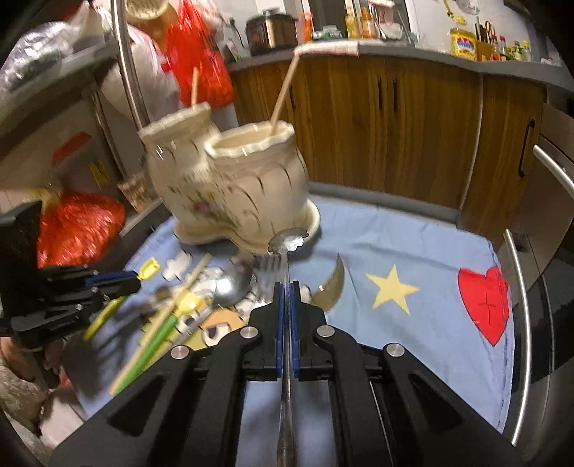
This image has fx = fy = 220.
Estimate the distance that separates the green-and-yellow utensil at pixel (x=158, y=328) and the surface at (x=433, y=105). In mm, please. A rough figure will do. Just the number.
1006
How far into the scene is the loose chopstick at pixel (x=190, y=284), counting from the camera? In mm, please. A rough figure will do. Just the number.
214
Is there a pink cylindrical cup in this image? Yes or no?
no
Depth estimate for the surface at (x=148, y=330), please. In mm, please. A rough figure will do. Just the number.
177
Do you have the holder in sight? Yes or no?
yes
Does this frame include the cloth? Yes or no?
yes
